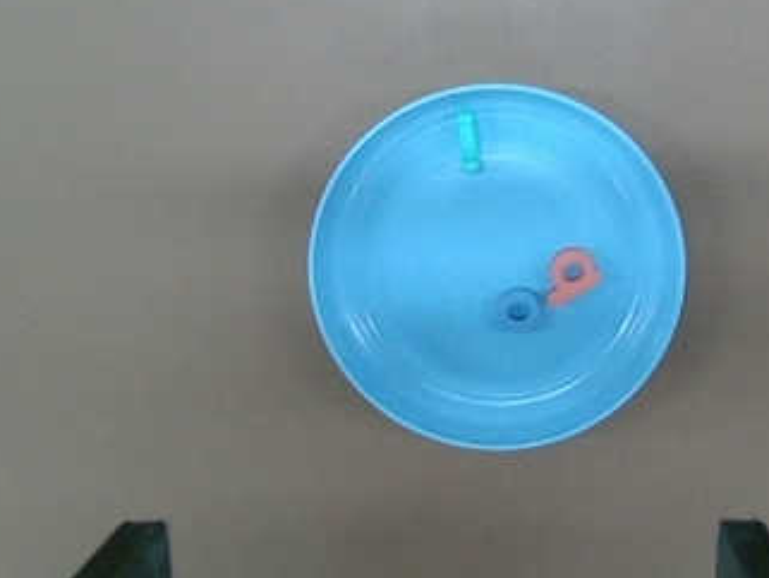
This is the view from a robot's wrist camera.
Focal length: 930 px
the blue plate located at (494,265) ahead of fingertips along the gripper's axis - 34.4cm
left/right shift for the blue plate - right: 0.4cm
